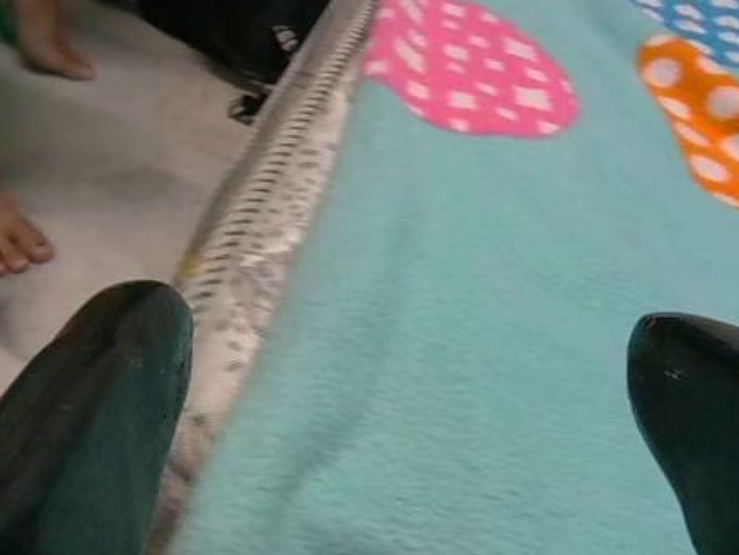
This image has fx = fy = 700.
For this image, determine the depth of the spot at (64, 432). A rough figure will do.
Estimated at 6 cm.

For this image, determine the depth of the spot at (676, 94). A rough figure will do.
Estimated at 37 cm.

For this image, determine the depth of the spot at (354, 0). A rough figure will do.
Estimated at 38 cm.

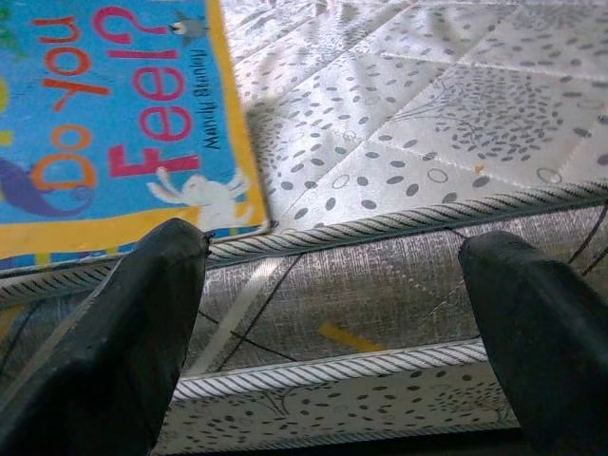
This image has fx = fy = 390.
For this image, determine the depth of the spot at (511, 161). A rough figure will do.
Estimated at 19 cm.

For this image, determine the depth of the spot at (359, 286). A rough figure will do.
Estimated at 18 cm.

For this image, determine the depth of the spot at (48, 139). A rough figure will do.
Estimated at 18 cm.

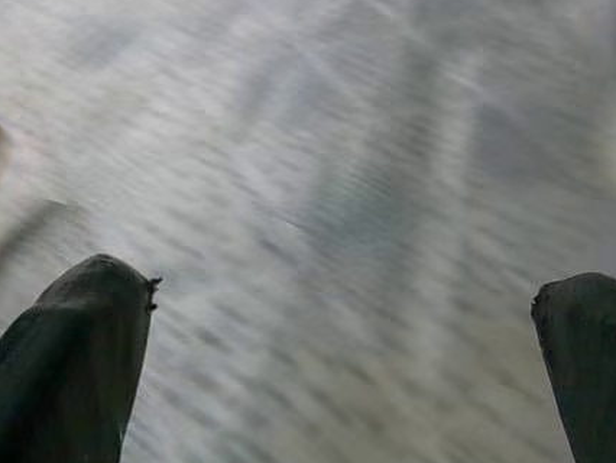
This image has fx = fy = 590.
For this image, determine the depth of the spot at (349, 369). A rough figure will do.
Estimated at 24 cm.

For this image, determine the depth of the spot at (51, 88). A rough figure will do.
Estimated at 38 cm.

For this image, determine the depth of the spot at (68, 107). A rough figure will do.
Estimated at 37 cm.

